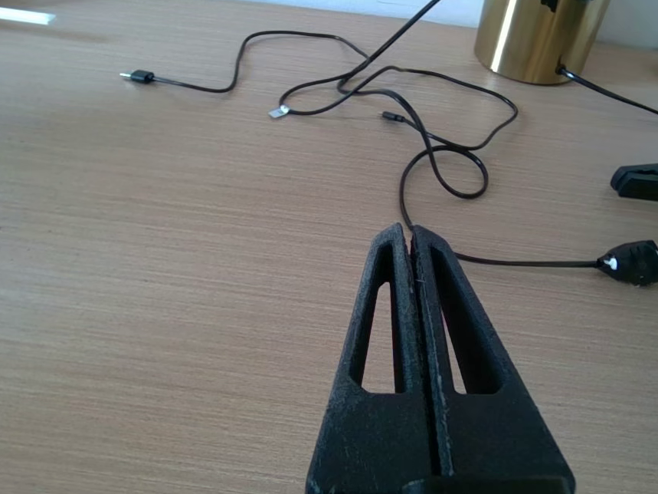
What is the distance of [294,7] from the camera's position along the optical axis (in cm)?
59.0

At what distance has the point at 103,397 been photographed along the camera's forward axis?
27.8 centimetres

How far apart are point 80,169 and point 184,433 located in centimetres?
23.9

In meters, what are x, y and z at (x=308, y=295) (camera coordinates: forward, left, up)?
(0.322, 0.013, -0.031)

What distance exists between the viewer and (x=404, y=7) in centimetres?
57.2

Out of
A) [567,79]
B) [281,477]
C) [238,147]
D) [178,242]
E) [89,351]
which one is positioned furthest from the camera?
[567,79]

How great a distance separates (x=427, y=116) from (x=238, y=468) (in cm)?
33.5

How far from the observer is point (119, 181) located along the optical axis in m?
0.393

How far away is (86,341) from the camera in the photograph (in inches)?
11.83

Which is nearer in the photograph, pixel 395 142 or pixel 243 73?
pixel 395 142

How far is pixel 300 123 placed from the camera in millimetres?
443

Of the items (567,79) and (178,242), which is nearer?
(178,242)

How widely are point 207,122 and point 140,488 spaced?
299mm

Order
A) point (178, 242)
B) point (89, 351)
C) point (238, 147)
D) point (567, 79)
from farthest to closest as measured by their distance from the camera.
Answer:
point (567, 79) > point (238, 147) > point (178, 242) > point (89, 351)

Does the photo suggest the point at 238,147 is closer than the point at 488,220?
No

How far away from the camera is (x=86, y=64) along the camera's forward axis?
49.8cm

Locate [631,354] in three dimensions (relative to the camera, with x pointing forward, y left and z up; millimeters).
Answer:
(295, -188, -67)

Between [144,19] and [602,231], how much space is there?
0.507 meters

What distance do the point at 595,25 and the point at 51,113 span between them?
500 millimetres

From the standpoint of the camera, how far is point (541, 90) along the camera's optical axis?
0.483m

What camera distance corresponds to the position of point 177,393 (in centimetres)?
27.9

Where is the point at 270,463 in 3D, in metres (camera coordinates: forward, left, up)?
(0.254, 0.030, -0.110)

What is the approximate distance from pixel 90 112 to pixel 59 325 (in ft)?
0.722
